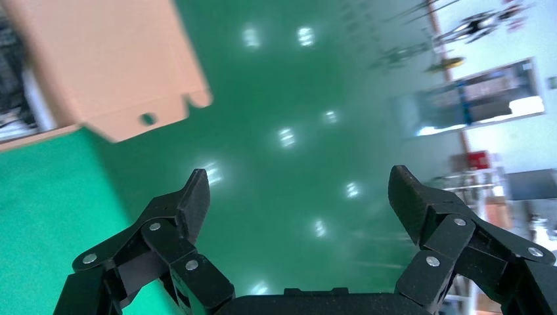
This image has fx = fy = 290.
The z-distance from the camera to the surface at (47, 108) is 16.0 in.
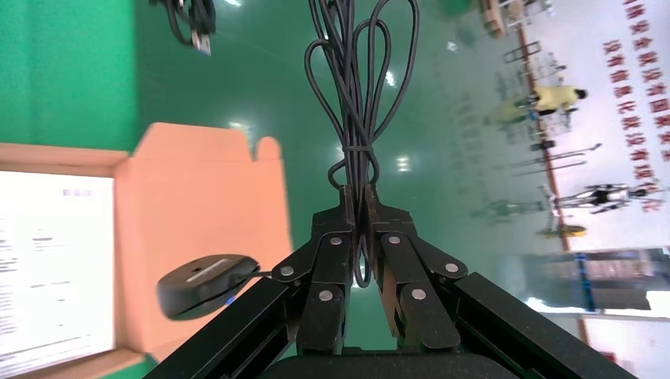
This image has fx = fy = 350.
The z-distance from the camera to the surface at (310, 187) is 26.7 in.
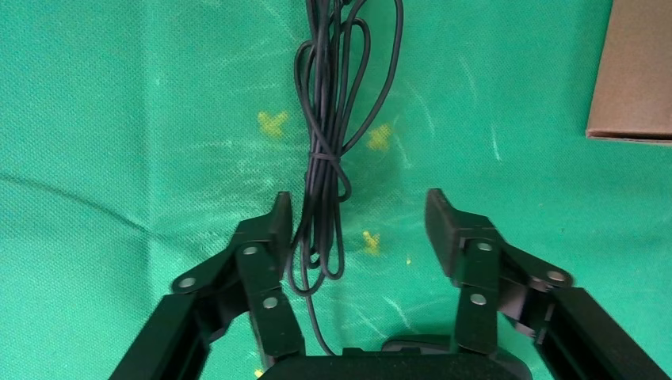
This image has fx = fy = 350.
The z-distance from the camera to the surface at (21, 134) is 5.9 in.
